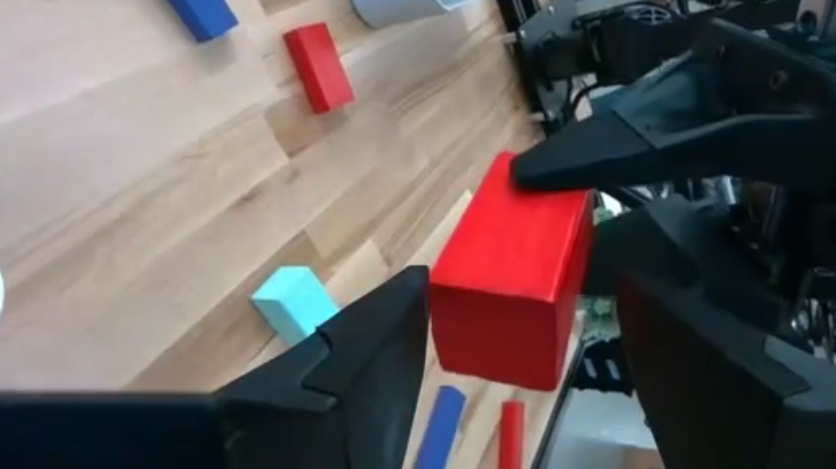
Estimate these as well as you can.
Turned upside down, would this picture show the teal block at (x=293, y=301) on the gripper's left?
No.
Suppose a calibration error shifted a marker from the teal block at (x=293, y=301) to the red block at (x=508, y=270). In which direction is the shift, right or left?
Right.
